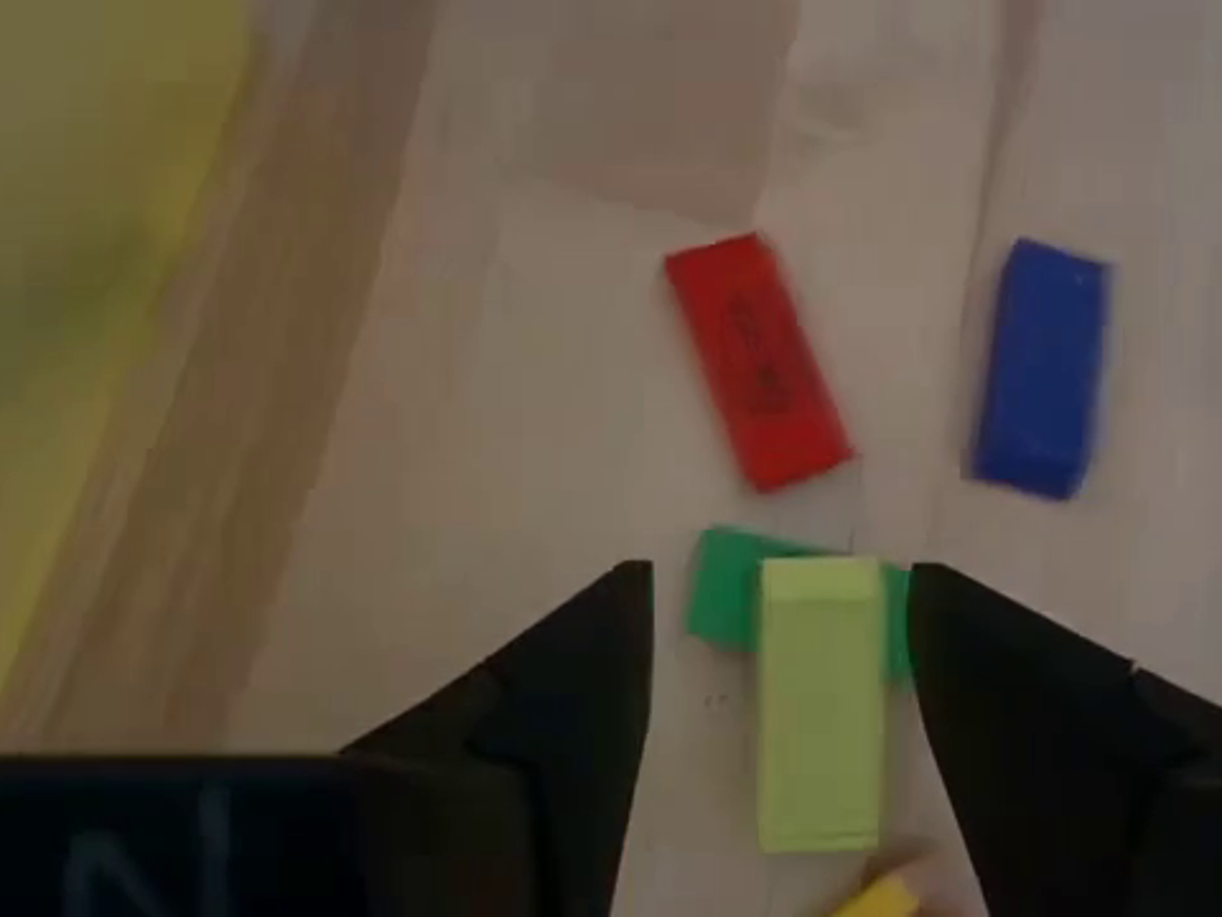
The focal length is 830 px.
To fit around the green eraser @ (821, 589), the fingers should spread 2.2 centimeters.
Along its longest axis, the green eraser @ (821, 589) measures 4.8 centimeters.
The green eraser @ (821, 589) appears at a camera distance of 14.3 centimeters.
